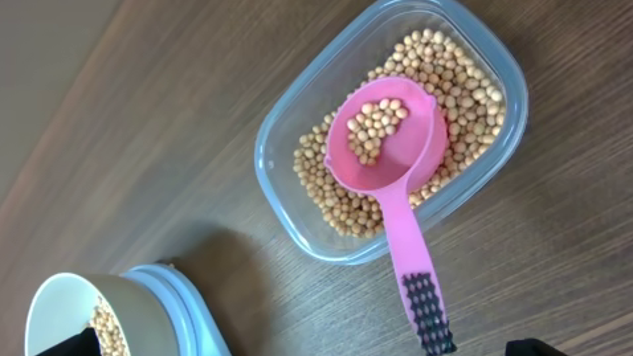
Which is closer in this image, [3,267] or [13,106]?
[13,106]

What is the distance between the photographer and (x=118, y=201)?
490 mm

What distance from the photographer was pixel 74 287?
39.2cm

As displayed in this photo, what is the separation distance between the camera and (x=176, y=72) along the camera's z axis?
441 millimetres

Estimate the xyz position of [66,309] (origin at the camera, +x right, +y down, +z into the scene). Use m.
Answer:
(-0.246, 0.130, 0.410)

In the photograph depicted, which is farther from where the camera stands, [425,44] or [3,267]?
[3,267]

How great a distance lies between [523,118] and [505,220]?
9.0 centimetres

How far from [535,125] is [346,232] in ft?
0.450

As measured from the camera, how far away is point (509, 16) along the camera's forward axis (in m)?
0.281

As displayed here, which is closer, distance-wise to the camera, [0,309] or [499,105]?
[499,105]

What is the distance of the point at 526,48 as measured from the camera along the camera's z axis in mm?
274

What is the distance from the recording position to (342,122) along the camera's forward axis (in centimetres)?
28.8

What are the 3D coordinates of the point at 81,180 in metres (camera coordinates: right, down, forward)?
(-0.295, 0.004, 0.531)

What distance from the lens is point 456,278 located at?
0.962 feet

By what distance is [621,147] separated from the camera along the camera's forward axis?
248mm

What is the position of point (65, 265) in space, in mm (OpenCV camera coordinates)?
(-329, 115, 548)

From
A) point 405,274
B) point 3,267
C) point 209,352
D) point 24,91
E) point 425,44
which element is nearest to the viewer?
point 405,274

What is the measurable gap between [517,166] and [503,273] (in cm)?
7.0

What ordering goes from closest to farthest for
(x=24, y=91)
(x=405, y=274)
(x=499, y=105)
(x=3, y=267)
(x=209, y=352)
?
1. (x=405, y=274)
2. (x=499, y=105)
3. (x=209, y=352)
4. (x=24, y=91)
5. (x=3, y=267)

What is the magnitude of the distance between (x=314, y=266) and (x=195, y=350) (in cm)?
13.9

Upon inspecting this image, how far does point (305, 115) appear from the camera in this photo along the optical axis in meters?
0.294

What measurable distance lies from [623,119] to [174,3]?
1.322ft

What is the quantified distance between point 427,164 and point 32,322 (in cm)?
39.5
